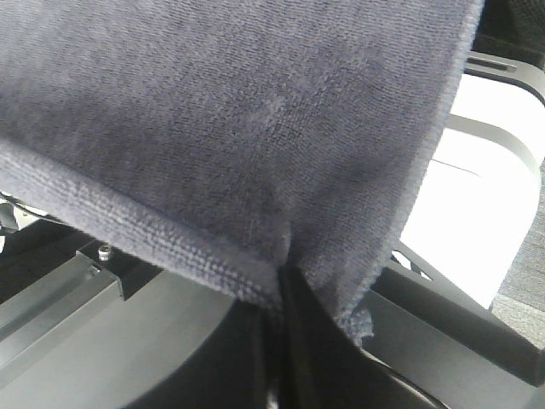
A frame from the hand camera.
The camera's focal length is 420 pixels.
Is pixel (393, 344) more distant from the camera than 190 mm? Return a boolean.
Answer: True
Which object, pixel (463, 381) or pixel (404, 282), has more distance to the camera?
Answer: pixel (404, 282)
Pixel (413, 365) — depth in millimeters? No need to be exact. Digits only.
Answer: 259
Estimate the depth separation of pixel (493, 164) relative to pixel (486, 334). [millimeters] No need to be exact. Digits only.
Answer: 154
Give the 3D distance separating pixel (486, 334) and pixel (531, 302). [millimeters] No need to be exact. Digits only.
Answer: 1073
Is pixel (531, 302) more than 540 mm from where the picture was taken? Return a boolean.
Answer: True
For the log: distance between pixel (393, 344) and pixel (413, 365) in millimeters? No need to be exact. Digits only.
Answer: 15
